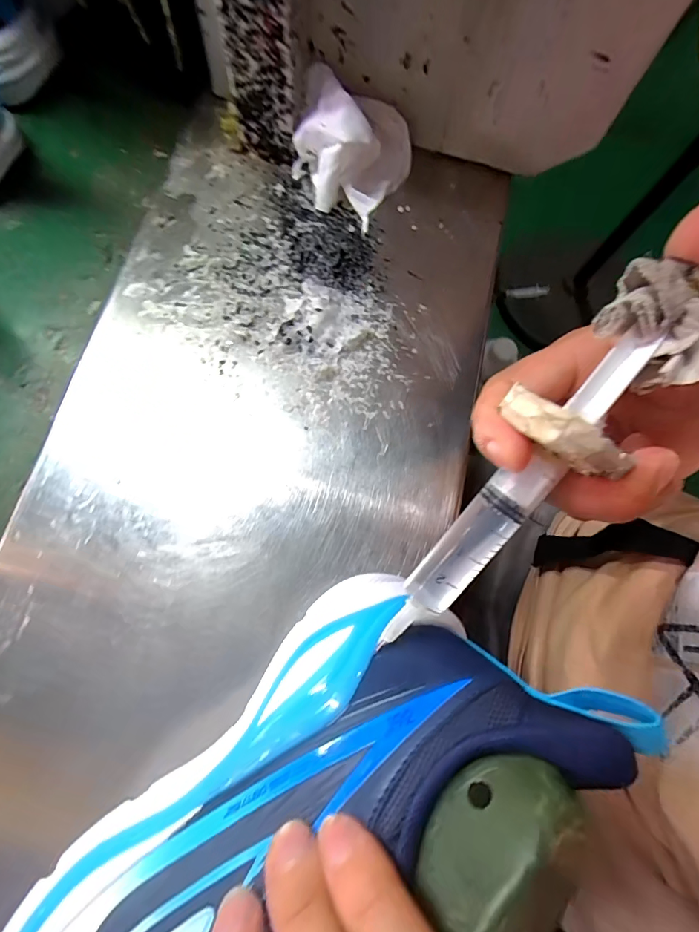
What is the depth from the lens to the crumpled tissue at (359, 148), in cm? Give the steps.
Edges: (301, 116), (404, 181)
Actual size across the line of sight ≈ 8.0 cm
Size in pixels = √((404 − 301)² + (181 − 116)²) = 122 px
Focal length ≈ 420 px
Distance = focal length × actual size / size in pixels = 420 × 8.0 / 122 = 27.5 cm
